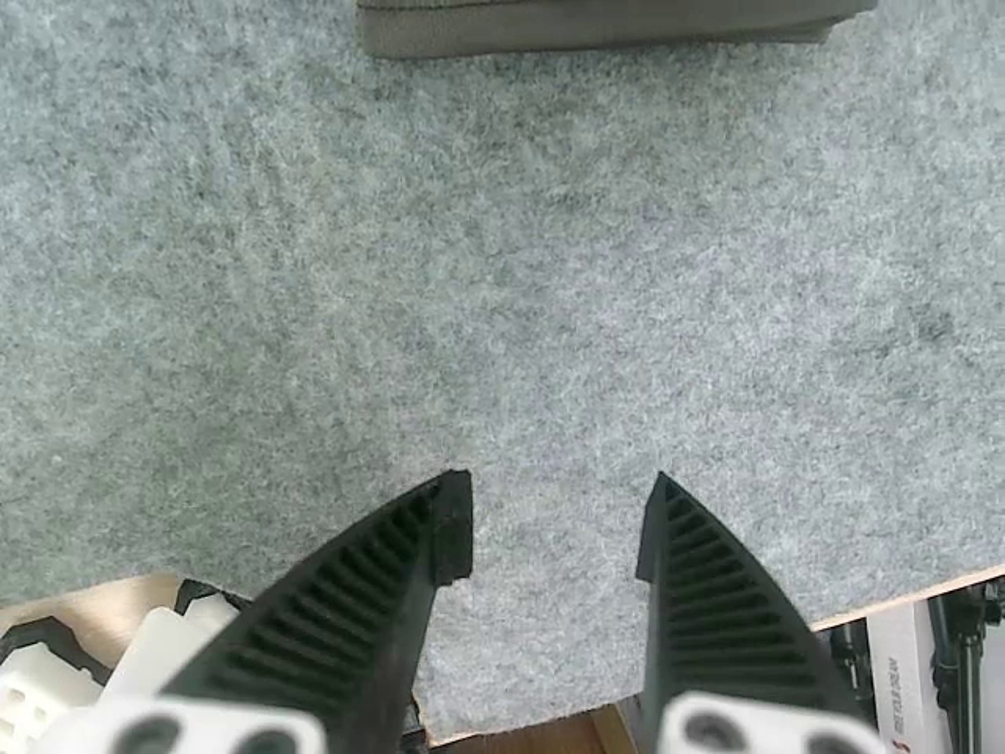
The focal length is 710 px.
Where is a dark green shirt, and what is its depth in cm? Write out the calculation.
Position in the image: (595, 25)
Opposite edges: (360, 29), (829, 29)
Size in pixels = 829 - 360 = 469 px
Real size ~ 12.9 cm
Depth = focal length * real size / size in pixels = 710 * 12.9 / 469 = 19.5 cm
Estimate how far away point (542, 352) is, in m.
0.224
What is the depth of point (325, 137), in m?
0.198
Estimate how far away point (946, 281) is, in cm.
23.8
